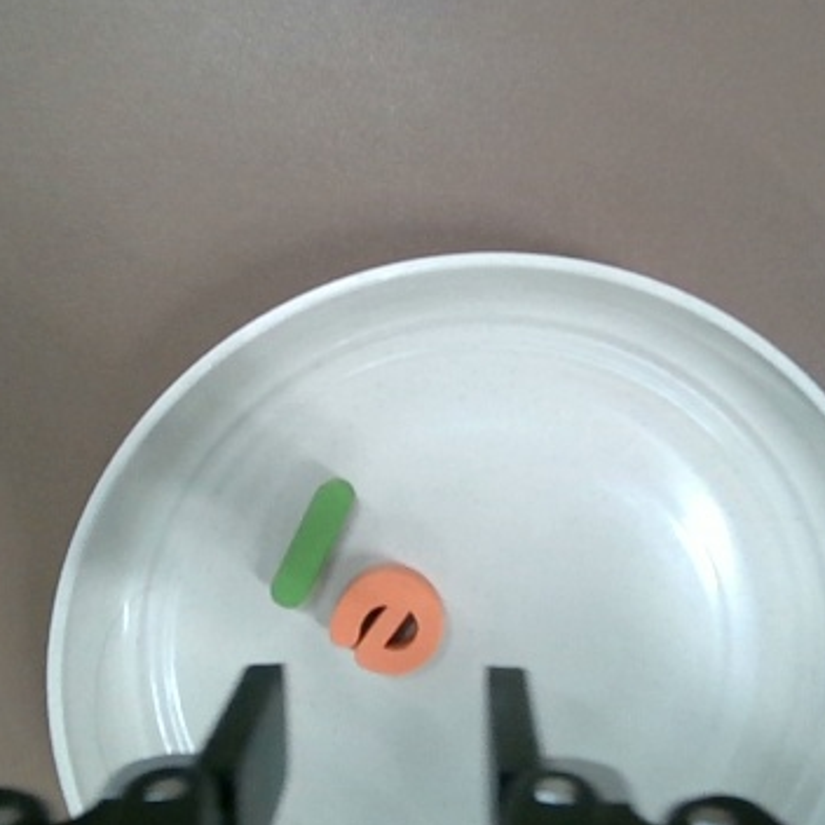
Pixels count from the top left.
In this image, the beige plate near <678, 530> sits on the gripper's right.
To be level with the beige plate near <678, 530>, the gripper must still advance 5.8 centimetres.
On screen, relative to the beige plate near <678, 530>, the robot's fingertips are lower.
